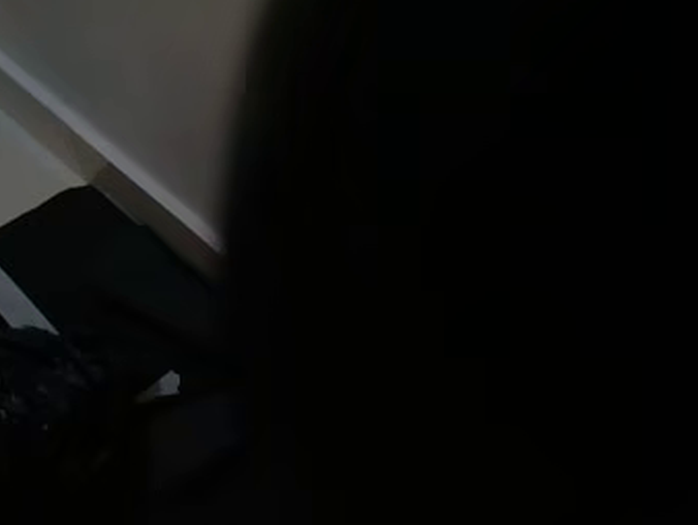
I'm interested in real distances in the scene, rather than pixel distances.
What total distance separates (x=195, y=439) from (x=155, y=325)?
0.14 metres

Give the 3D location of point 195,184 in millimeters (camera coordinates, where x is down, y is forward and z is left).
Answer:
(-72, 797, 145)

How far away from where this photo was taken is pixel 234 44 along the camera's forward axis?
1.975 ft

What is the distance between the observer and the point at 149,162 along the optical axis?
2.769 ft

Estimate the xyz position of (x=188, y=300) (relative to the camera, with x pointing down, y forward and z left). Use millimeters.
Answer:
(40, 854, 164)

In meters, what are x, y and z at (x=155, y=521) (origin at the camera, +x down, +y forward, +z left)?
(0.233, 0.734, 0.173)

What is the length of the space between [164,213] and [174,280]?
0.227 feet

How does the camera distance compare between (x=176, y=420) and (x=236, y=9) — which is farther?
(x=176, y=420)

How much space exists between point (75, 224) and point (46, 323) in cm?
13.0

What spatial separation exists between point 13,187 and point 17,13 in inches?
8.06

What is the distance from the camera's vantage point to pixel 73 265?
0.90m

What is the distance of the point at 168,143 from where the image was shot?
0.79m

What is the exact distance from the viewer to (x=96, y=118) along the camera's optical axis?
877mm

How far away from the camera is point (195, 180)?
0.79m

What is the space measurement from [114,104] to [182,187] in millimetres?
103

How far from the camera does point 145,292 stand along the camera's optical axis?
0.86m

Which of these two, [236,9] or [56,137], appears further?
[56,137]

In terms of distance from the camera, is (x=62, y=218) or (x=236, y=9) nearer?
(x=236, y=9)

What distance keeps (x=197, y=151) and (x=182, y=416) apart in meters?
0.25

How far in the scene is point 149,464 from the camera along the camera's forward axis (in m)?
0.76

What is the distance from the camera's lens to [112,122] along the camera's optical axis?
33.62 inches
